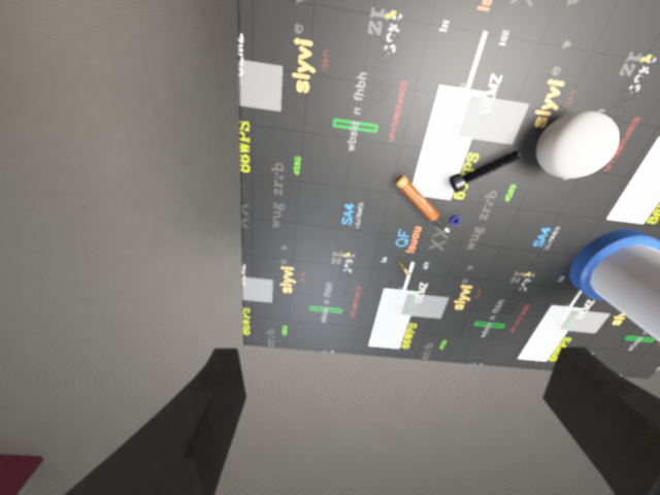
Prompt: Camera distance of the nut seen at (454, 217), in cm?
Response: approx. 32.0 cm

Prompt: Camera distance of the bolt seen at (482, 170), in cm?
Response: approx. 28.7 cm

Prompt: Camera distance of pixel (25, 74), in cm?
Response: approx. 89.1 cm

